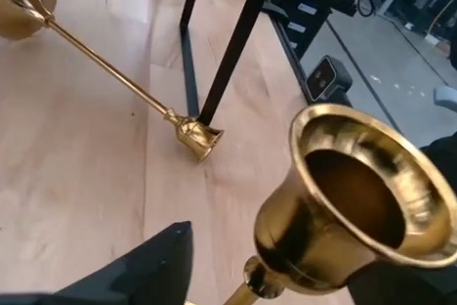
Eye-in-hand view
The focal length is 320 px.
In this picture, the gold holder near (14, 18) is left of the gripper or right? left
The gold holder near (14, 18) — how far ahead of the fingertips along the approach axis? 17.2 centimeters
